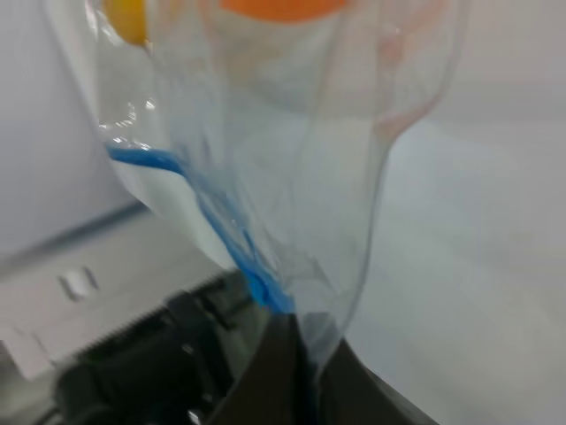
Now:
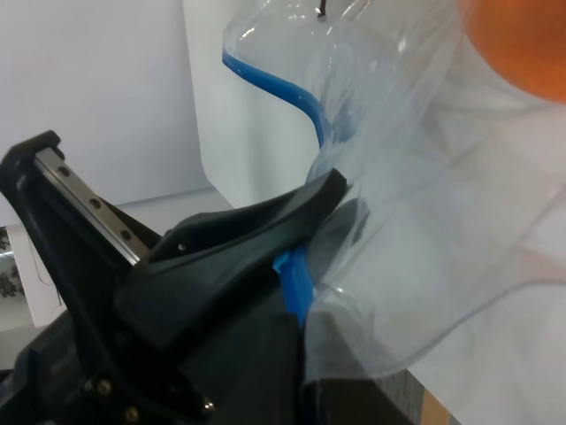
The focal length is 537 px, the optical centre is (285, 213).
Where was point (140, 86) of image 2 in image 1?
[41, 118]
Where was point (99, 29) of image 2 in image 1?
out of view
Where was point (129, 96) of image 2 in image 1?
[33, 130]
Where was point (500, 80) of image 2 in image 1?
[231, 18]
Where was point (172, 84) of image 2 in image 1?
[72, 110]
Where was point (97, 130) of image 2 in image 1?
[12, 169]
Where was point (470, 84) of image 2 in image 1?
[218, 29]
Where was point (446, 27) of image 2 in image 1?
out of view
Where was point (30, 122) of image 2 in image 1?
out of view
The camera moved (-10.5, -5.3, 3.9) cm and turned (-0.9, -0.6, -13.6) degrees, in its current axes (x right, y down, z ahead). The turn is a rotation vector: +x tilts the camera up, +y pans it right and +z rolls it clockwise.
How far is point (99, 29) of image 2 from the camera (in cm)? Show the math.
Match in image 1: out of view, so can't triangulate
Estimated depth ≈ 72.3 cm
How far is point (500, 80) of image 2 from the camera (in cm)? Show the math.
Match in image 1: (231, 18)
Lens distortion: small
With the camera's turn undone = (231, 18) rotated by (0.9, 0.6, 13.6) degrees = (285, 2)
Parallax in x = 285 - 500 = -215 px
Pixels from centre = 285 - 285 = 0 px
Depth = (focal length · move right - pixels from centre · move ahead) / parallax = (537 · (-10.5) - 0 · 3.9) / (-215) = (-5638.5 - 0) / (-215) = -5638.5 / (-215) = 26.2 cm
